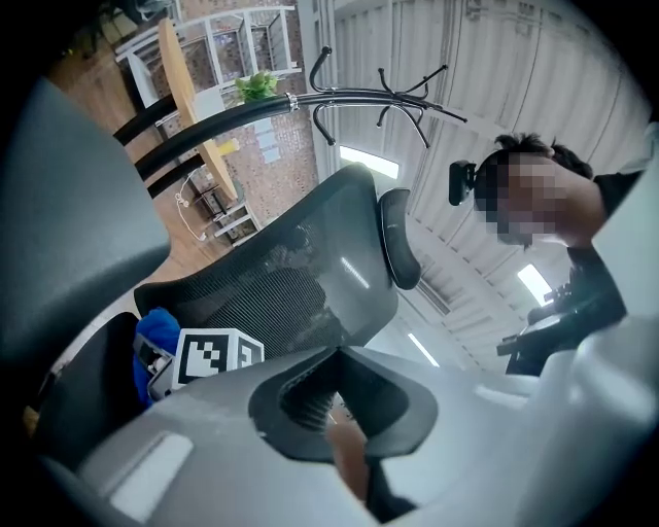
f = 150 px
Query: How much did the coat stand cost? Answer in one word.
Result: Unknown
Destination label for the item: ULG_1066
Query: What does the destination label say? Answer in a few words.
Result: It says ULG_1066.
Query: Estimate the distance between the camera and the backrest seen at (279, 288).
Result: 23.1 cm.
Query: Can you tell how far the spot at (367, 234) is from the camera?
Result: 35.5 cm.
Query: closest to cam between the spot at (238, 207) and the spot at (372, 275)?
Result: The spot at (372, 275).
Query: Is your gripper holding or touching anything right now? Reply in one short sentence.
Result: I can't see my gripper clearly holding anything.
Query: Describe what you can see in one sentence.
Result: A tilted fisheye view of a room shows a black mesh office chair, a black coat stand, a white cube with black square markers, and a person with a blurred face wearing a device on their head.
